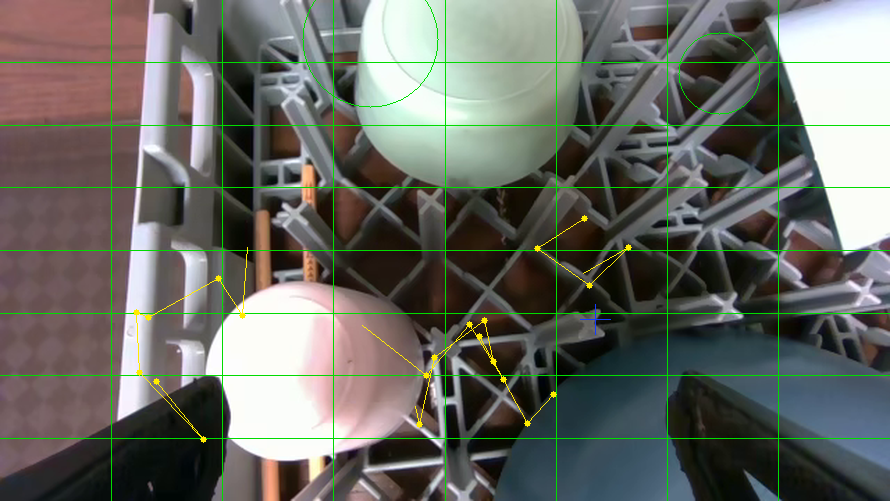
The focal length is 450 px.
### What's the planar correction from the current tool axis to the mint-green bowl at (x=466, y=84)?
right by 1.0 cm, then up by 5.5 cm

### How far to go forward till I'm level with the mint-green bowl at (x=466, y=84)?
~12.8 cm

